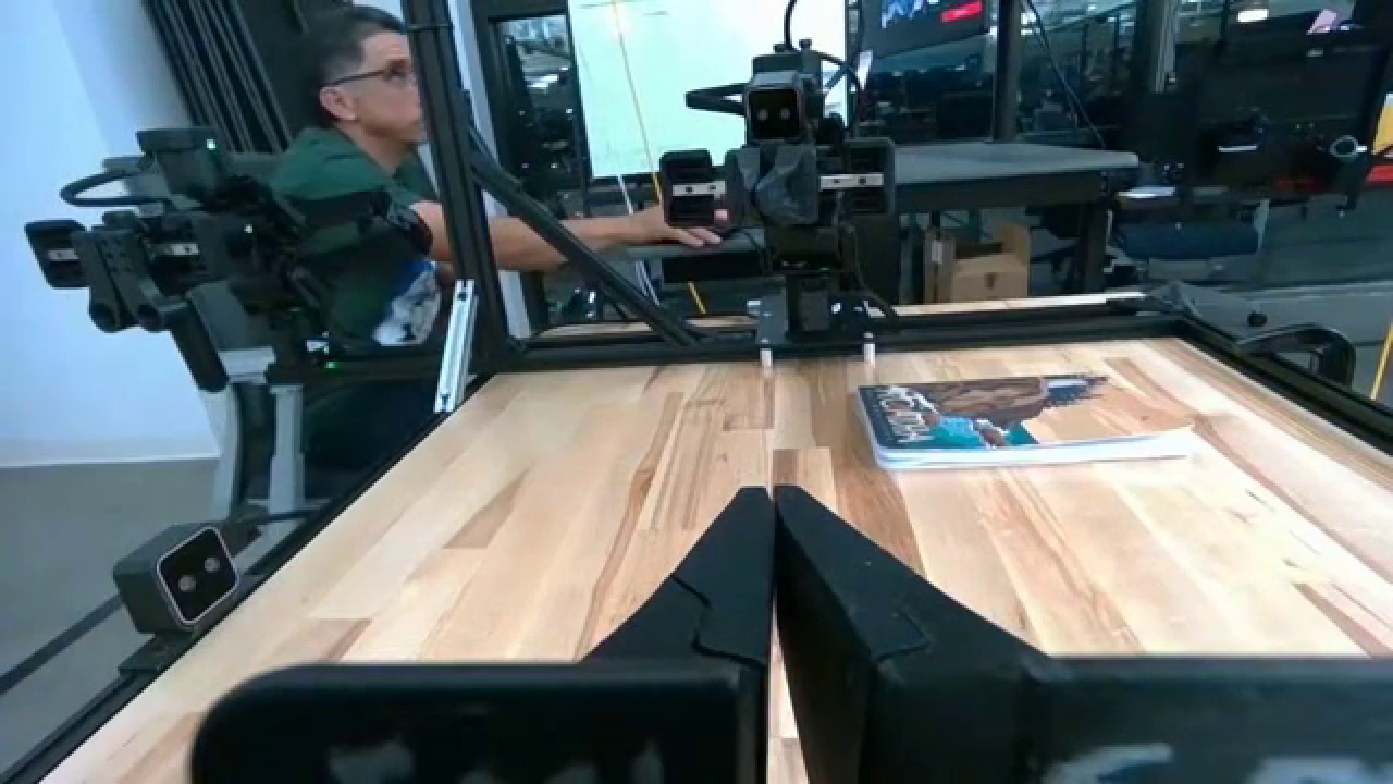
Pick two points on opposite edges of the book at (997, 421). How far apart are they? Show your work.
Actual size ≈ 23.8 cm
Opposite edges: (868, 429), (1177, 412)
Size in pixels = √((1177 − 868)² + (429 − 412)²) = 309 px
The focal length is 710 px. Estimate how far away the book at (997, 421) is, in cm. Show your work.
Distance from the camera = focal length × actual size ÷ size in pixels = 710 × 23.8 ÷ 309 = 54.7 cm
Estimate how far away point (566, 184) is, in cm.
363.8
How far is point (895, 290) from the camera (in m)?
1.114
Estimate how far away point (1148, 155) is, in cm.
232.9
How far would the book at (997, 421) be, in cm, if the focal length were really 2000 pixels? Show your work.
Distance from the camera = focal length × actual size ÷ size in pixels = 2000 × 23.8 ÷ 309 = 154.0 cm
